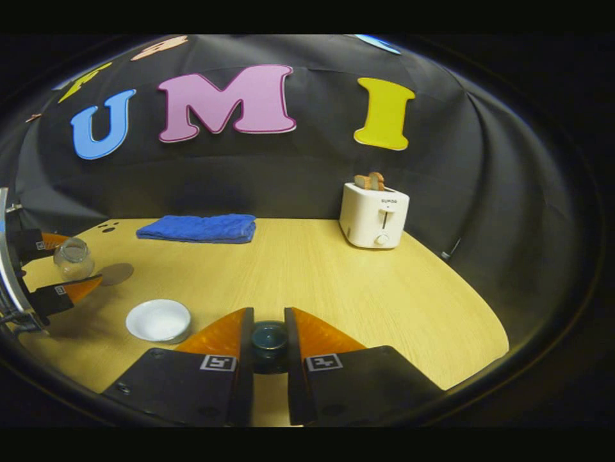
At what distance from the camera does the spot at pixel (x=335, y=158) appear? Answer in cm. I'd estimate 57.3 cm.
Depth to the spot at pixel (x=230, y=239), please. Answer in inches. Depth: 19.8 in.
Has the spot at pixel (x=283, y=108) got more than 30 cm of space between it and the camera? Yes
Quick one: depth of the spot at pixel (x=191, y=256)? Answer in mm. The depth is 418 mm.
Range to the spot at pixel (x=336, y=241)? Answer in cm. 54.7 cm, roughly.
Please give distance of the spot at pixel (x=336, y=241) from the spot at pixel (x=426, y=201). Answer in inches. Around 16.9 in, point to point.
